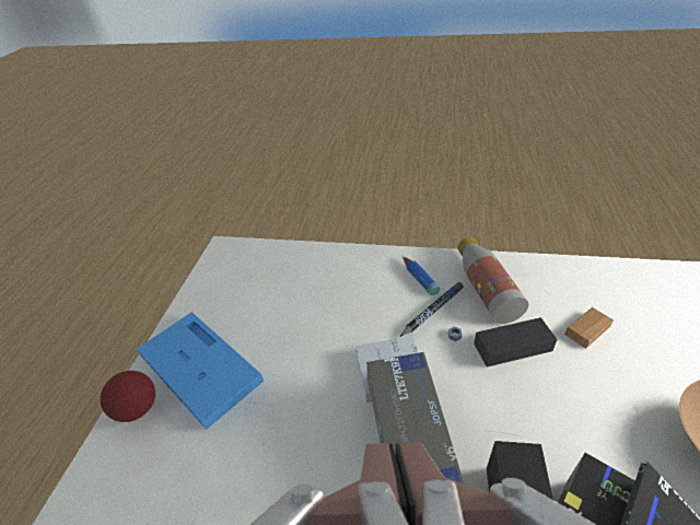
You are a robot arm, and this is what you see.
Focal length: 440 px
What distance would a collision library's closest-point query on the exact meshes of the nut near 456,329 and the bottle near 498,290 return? around 4.3 cm
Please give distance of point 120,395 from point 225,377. around 11.1 cm
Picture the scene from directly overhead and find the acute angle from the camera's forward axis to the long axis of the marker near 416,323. around 50 deg
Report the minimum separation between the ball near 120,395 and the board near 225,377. around 1.3 cm
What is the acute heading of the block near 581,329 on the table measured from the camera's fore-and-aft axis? around 57 deg
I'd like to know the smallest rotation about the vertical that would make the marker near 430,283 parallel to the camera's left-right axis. around 63 deg
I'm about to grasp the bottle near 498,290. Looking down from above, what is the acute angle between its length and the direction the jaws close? around 79 deg
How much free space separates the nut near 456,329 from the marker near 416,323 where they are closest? around 3.2 cm
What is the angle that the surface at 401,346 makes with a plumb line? around 90 deg
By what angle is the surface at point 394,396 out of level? around 9 deg
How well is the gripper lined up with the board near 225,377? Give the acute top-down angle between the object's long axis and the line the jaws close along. around 44 deg
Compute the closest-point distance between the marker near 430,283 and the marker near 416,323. around 0.9 cm
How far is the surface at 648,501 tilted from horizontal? around 35 deg
